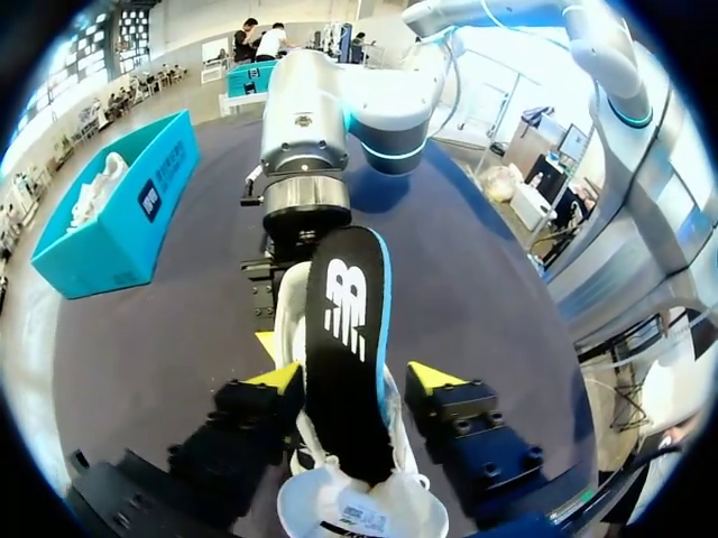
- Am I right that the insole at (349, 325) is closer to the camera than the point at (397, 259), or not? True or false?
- True
